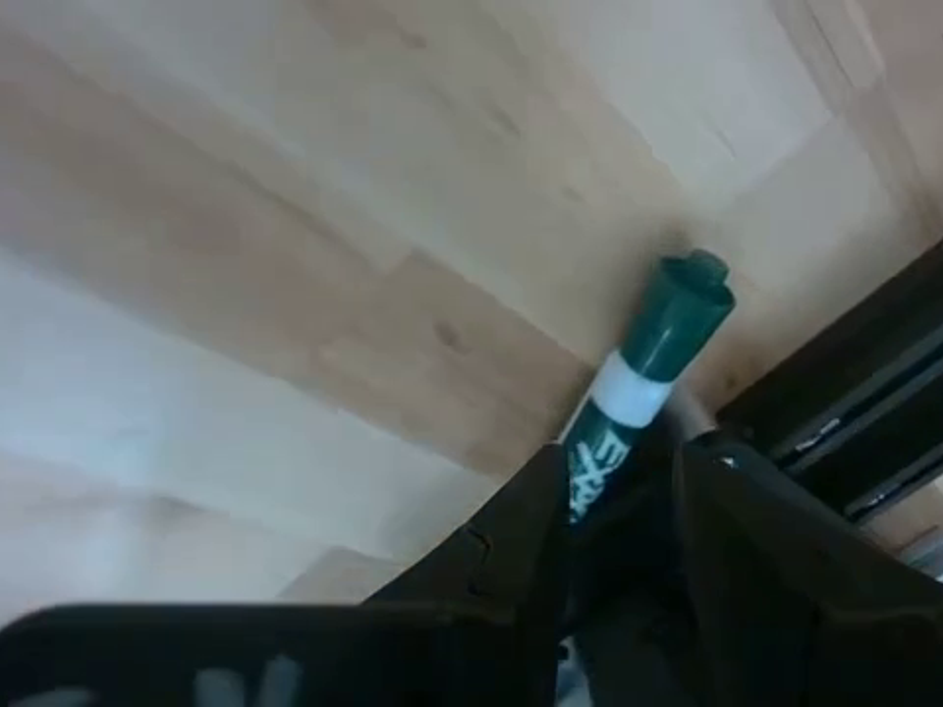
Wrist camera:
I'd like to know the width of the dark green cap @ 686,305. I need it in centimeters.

1.6 centimeters

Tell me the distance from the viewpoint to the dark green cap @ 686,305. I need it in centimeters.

13.2 centimeters

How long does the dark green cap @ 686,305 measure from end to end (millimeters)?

30 millimeters

